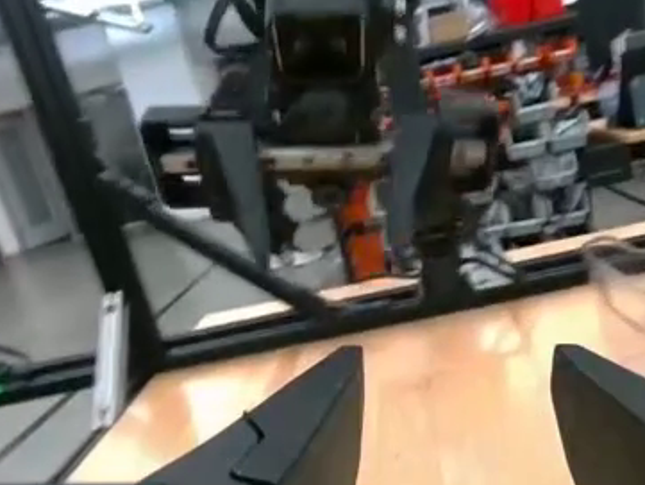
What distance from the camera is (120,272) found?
2.232ft

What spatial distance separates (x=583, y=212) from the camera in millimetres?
2096

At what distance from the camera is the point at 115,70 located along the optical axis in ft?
15.806

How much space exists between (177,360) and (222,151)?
0.467 meters

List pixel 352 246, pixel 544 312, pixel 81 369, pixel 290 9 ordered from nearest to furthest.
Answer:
pixel 290 9 → pixel 544 312 → pixel 81 369 → pixel 352 246

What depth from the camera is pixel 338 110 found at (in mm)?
305

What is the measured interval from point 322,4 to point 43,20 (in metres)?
0.463

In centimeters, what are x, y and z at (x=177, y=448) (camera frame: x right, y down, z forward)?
(-12.6, 18.1, 52.1)

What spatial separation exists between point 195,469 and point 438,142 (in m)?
0.248

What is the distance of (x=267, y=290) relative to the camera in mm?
670

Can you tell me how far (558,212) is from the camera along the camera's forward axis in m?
2.113

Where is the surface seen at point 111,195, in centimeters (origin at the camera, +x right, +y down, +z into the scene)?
(-22.5, -5.0, 66.3)

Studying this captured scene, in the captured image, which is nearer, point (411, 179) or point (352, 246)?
point (411, 179)

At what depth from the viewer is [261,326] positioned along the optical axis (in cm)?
71.2

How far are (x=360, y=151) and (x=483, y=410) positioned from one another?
0.246 m

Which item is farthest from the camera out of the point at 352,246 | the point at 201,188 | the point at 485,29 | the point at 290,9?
the point at 352,246

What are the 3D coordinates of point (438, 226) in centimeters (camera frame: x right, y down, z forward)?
(13.1, -1.8, 63.7)

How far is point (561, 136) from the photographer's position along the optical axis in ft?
6.647

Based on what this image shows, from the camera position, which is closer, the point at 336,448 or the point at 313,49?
the point at 336,448

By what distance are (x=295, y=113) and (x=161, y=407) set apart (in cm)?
41.6

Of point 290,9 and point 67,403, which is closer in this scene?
point 290,9

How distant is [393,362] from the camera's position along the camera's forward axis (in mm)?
565

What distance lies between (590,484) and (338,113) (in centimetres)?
24.7
